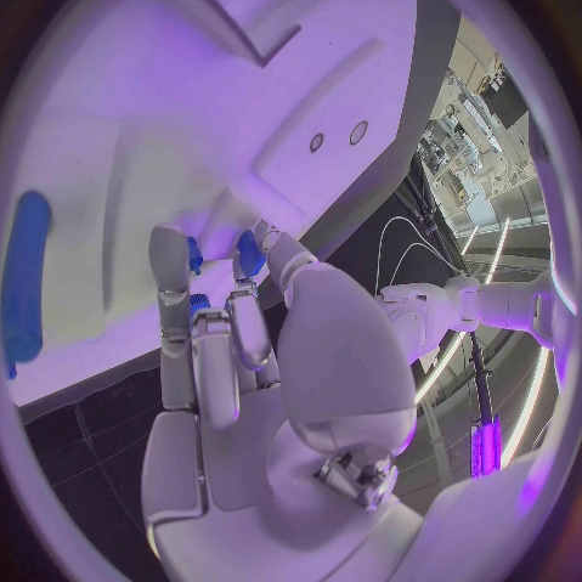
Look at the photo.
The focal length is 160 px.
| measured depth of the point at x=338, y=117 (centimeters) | 8.5 |
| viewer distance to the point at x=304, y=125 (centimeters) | 7.9 |
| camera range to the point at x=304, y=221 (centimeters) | 20.6 |
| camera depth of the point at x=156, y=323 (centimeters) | 14.4 |
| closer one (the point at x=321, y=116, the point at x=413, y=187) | point at x=321, y=116 |
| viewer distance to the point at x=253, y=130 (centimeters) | 7.0 |
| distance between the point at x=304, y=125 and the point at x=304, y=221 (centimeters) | 12.8 |
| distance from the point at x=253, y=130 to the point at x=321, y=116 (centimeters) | 4.3 |
